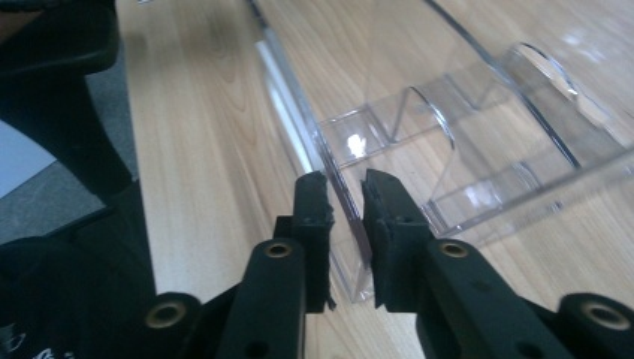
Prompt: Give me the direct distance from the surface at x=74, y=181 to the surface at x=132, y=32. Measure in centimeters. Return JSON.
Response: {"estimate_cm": 87.2}

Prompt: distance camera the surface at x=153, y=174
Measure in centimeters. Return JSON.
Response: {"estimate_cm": 27.1}

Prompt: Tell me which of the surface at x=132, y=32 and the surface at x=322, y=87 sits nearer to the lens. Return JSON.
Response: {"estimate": "surface at x=322, y=87"}

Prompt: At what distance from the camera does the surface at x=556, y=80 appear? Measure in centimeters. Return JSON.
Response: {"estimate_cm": 27.9}

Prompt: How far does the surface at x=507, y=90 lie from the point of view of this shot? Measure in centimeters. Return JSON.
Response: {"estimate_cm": 28.0}

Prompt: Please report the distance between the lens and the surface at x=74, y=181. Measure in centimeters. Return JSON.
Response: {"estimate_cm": 101.3}

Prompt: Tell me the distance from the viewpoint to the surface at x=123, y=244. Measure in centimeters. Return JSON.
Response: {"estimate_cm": 32.9}

